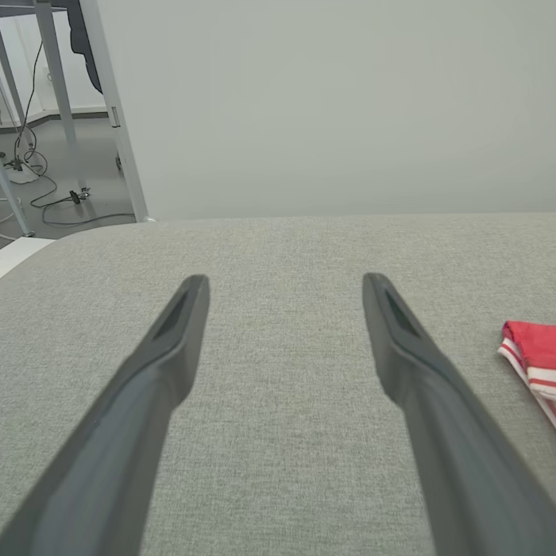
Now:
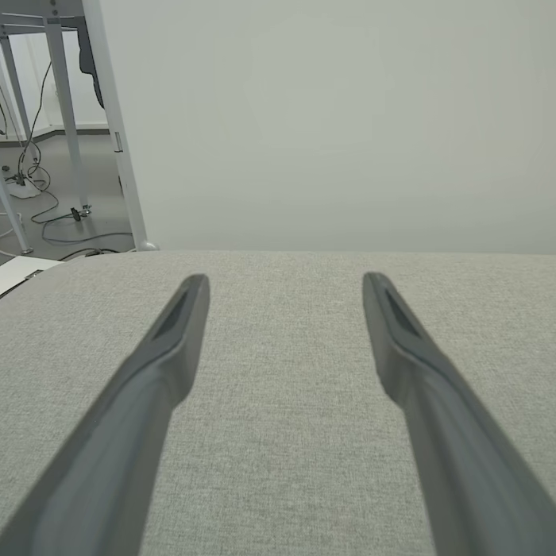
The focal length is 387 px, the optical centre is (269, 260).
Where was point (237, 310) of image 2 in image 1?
[240, 268]
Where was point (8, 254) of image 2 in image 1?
[10, 238]
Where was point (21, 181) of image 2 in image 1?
[18, 166]
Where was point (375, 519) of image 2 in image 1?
[376, 442]
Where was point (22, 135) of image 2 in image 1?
[17, 121]
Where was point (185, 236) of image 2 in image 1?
[186, 210]
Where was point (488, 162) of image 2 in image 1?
[485, 125]
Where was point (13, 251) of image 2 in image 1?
[15, 235]
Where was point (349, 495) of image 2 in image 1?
[351, 423]
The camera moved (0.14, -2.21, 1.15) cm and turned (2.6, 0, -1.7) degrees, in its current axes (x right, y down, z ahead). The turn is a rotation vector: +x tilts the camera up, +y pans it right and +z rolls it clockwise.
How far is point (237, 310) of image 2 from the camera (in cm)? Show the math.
Match in image 1: (240, 268)
Lens distortion: small
With the camera's turn undone = (240, 268) rotated by (-2.6, 0, 1.7) degrees = (239, 285)
Parallax in y = 285 - 310 = -25 px
Pixels from centre = 285 - 260 = 25 px
Depth = (focal length * move down - pixels from centre * move ahead) / parallax = (387 * (-2.21) - 25 * 1.15) / (-25) = (-855.27 - 28.75) / (-25) = -884.02 / (-25) = 35.4 cm
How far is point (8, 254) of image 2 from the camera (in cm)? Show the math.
Match in image 1: (10, 238)
Lens distortion: small
With the camera's turn undone = (10, 238) rotated by (-2.6, 0, 1.7) degrees = (11, 248)
Parallax in y = 248 - 254 = -6 px, too small to triangulate
Estimated depth: about 131.8 cm
